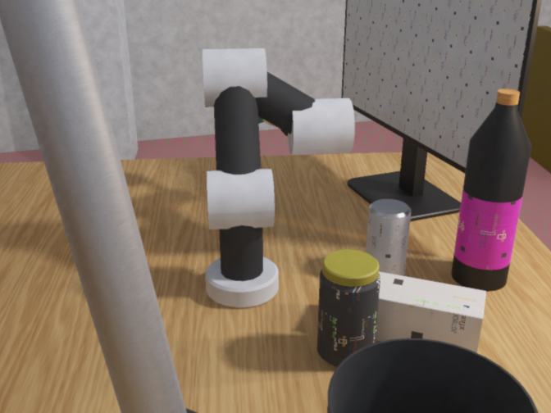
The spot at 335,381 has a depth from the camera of 64.9cm.
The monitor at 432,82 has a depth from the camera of 116.0cm.
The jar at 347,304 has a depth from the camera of 78.0cm.
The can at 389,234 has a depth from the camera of 98.2cm.
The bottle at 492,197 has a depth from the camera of 93.0cm.
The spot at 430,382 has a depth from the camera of 71.7cm.
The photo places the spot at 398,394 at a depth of 72.8cm.
